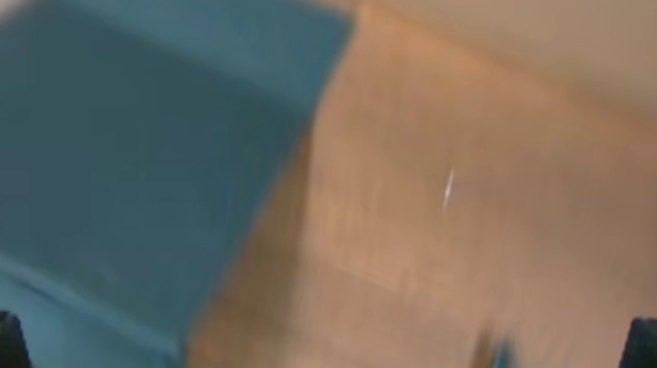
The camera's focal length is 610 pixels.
The distance from the fingertips to the lid is 26.7 cm.
